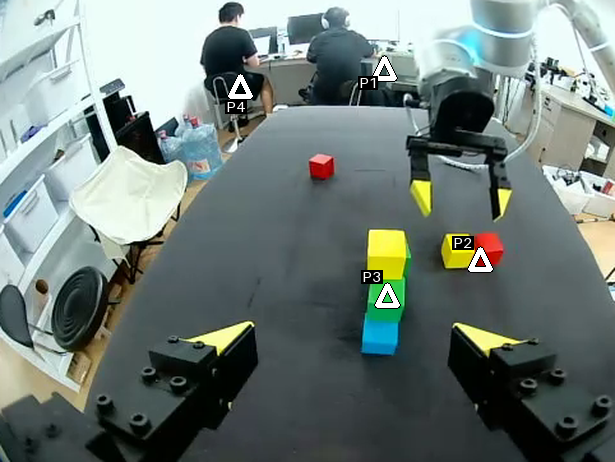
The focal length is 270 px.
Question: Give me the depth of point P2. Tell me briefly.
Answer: Approximately 1 foot.

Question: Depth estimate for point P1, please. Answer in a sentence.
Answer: Its depth is about 7 feet.

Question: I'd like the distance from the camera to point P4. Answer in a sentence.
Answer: It's roughly 7 feet from the lens.

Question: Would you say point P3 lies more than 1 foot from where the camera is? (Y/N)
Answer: N

